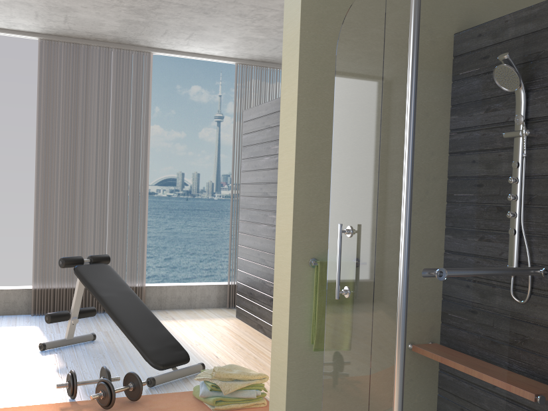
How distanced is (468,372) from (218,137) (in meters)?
34.3

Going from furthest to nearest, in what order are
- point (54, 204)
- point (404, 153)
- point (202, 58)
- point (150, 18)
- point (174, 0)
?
point (202, 58) → point (54, 204) → point (150, 18) → point (174, 0) → point (404, 153)

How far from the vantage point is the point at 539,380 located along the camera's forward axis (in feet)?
7.41

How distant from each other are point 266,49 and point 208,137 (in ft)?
99.4

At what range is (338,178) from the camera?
244 cm

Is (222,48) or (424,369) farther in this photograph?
(222,48)

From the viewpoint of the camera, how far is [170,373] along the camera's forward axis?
3.90m

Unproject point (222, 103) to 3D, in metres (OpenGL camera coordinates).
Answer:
(-3.15, 6.21, -35.83)

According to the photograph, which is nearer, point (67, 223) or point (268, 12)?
point (268, 12)

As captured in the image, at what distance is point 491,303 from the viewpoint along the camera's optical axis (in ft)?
7.08

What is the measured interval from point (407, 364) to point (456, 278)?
349 mm

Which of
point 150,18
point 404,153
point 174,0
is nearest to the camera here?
point 404,153

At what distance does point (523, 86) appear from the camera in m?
2.19

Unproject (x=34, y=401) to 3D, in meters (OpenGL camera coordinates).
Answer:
(-1.42, -1.16, -3.44)

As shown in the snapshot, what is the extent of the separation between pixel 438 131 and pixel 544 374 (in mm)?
1040

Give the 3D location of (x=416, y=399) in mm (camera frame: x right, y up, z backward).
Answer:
(491, -671, -2040)

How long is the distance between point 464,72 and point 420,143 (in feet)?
1.02

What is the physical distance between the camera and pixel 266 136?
215 inches

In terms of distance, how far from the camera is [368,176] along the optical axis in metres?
2.23

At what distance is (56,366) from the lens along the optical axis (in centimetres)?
414

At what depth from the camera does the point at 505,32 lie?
7.04 ft

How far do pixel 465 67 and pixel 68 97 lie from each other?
185 inches

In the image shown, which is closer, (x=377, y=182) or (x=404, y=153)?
(x=404, y=153)
